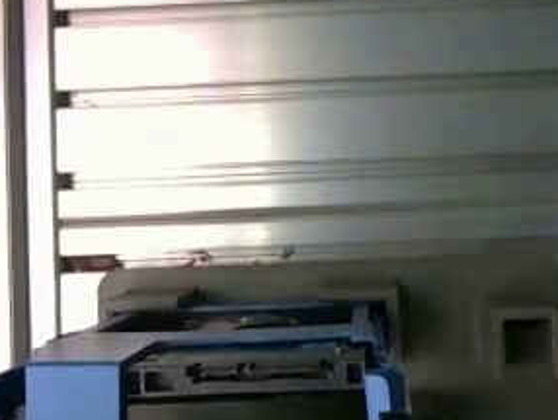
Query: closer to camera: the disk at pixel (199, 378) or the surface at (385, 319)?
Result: the disk at pixel (199, 378)
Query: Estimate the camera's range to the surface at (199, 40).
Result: 37.6 centimetres
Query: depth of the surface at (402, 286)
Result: 36.3 centimetres
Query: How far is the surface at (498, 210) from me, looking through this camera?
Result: 36.2 centimetres
